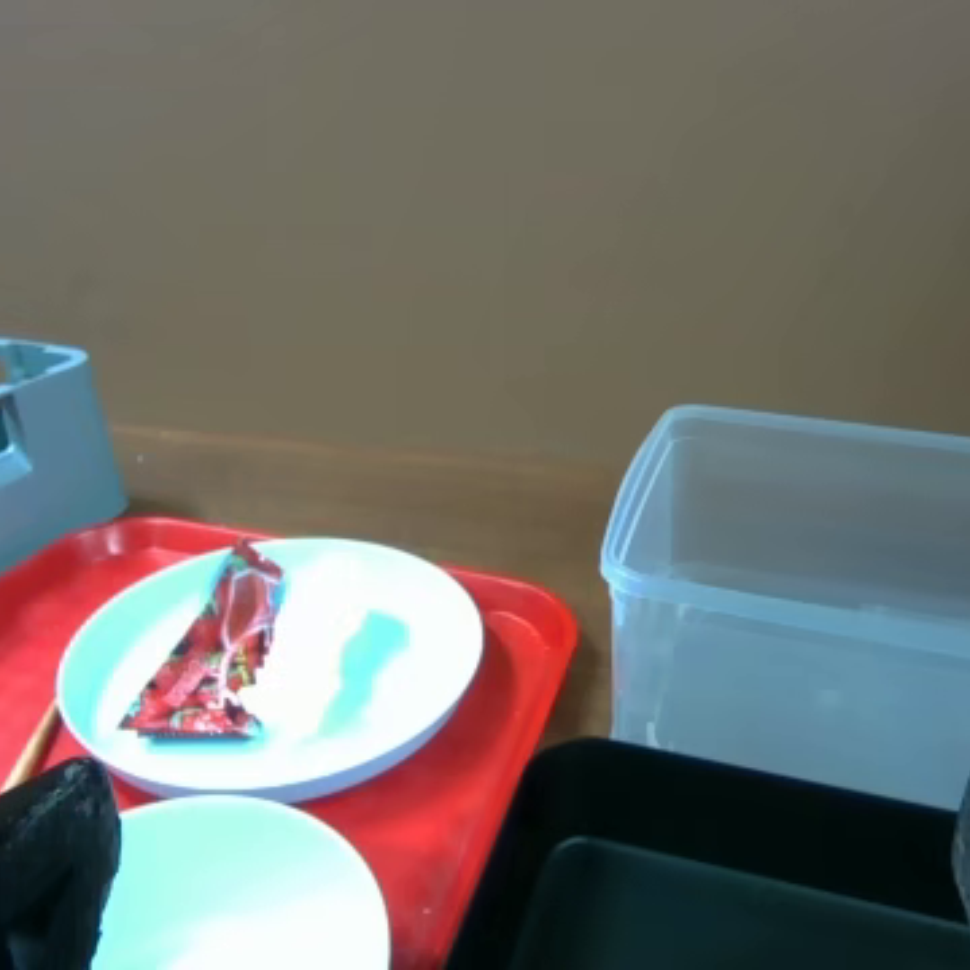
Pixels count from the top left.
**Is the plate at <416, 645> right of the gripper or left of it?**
That's left.

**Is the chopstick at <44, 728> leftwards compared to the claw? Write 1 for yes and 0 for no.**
1

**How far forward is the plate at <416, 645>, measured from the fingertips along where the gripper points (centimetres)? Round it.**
The plate at <416, 645>: 27 cm.

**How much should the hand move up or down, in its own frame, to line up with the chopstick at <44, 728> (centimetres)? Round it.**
You'd move 17 cm down.

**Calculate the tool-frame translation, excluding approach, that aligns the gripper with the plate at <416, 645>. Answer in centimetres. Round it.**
Move the gripper 6 cm left and 17 cm down.

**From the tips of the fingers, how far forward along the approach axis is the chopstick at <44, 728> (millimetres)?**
Roughly 214 mm.

